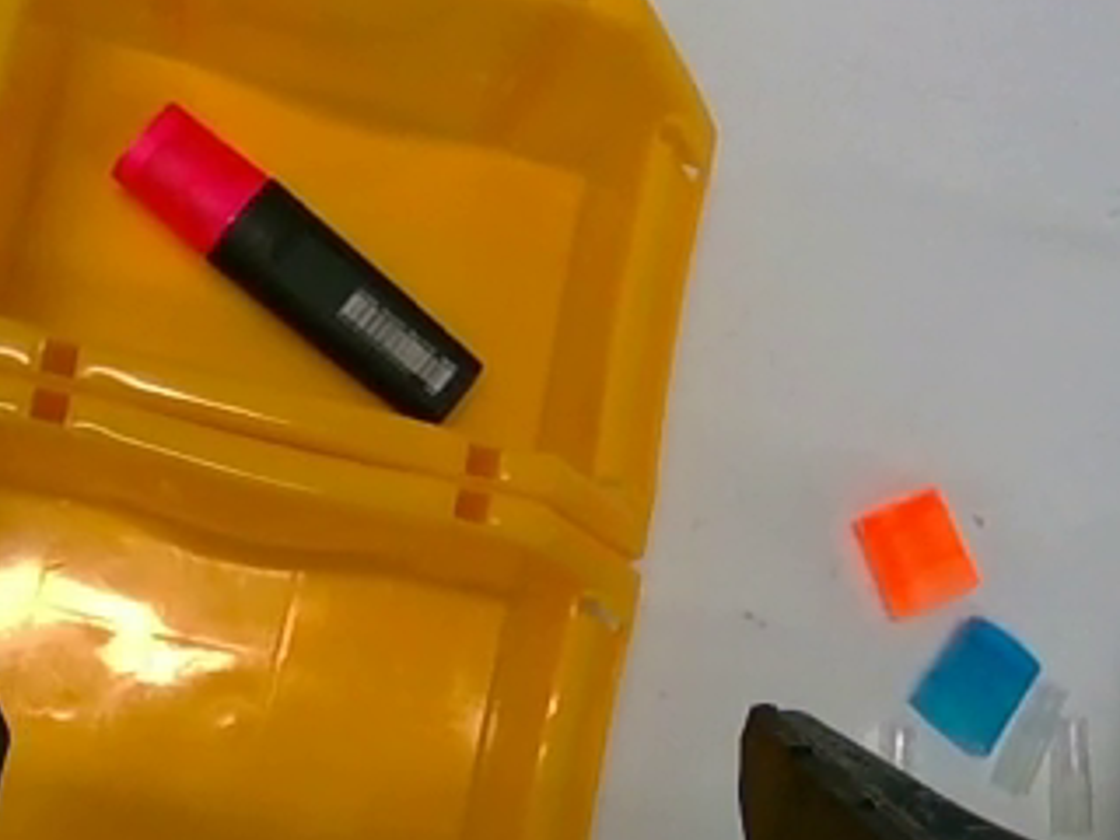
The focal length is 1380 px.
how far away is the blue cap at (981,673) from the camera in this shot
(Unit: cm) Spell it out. Thirty-nine centimetres.
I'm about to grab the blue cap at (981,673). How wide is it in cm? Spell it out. Three centimetres.
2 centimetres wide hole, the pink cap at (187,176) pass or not Nope.
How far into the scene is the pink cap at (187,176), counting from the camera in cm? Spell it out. Thirty-four centimetres.
